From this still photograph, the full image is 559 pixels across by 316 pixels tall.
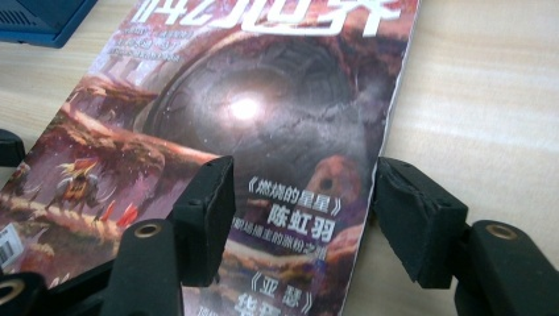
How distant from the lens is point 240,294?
0.349 feet

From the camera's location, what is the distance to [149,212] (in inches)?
4.52

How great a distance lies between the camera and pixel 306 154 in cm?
12.3

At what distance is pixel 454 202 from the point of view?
6.6 centimetres

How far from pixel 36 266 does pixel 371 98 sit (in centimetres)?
17.0

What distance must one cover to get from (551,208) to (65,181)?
21.0 centimetres

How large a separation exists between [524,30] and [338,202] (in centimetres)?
11.3

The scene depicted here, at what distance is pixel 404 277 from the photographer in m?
0.10

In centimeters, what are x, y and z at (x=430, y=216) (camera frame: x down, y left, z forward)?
(1.4, -3.5, 6.6)

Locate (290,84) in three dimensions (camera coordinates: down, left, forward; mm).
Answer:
(-36, -6, 143)

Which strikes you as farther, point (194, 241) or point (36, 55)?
point (36, 55)

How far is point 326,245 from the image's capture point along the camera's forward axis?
105mm

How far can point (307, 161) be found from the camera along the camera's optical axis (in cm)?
12.2

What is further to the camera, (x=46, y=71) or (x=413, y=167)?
(x=46, y=71)

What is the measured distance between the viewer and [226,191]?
0.09 metres

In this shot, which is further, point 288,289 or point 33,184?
point 33,184

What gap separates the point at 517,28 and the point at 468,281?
4.89 inches

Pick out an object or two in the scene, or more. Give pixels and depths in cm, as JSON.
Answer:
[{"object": "magazine", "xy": [264, 112], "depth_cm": 14.0}]
